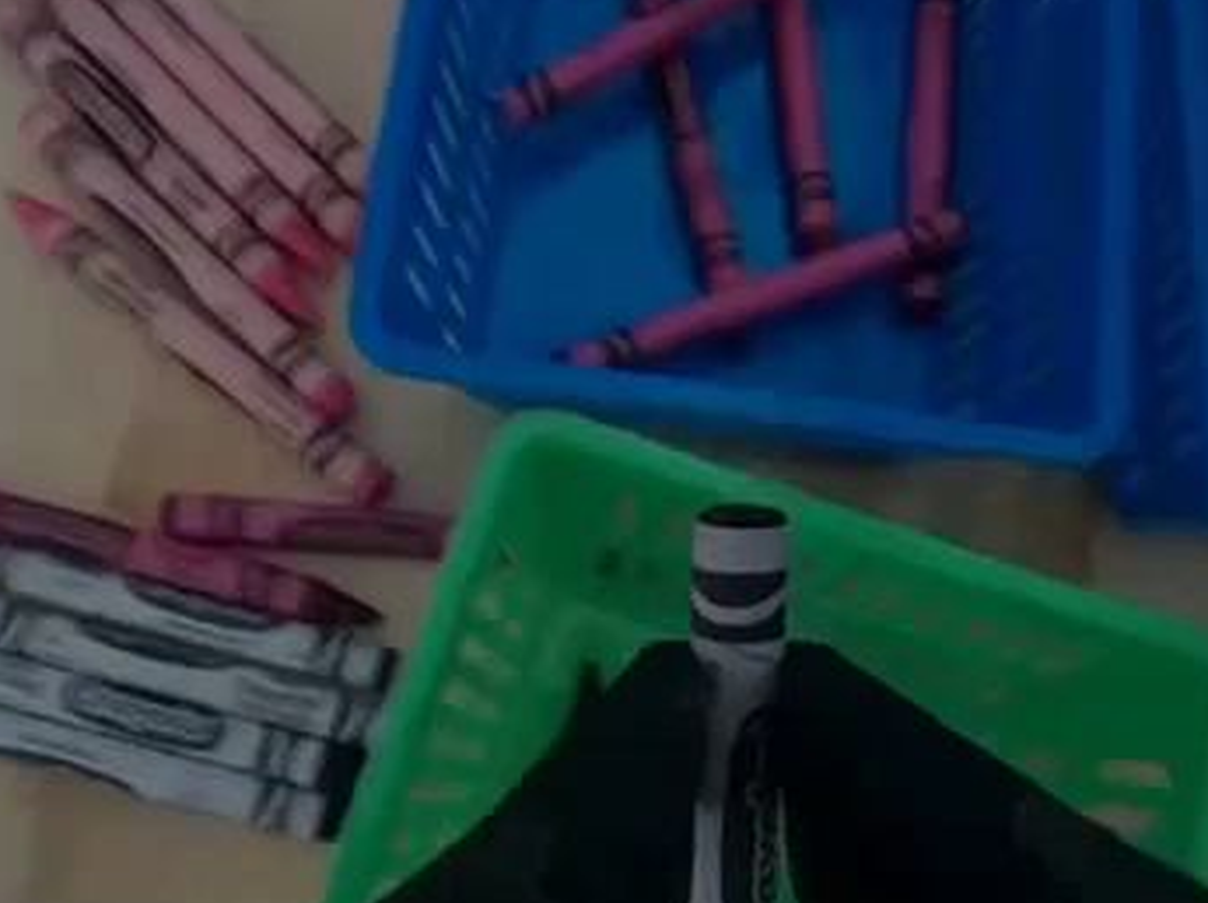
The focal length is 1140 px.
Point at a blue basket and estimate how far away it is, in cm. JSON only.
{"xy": [530, 243], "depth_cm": 22.1}
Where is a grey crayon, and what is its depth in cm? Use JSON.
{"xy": [334, 652], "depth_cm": 20.0}
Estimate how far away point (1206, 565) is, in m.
0.22
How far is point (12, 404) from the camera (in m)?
0.21
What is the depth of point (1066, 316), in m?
0.18
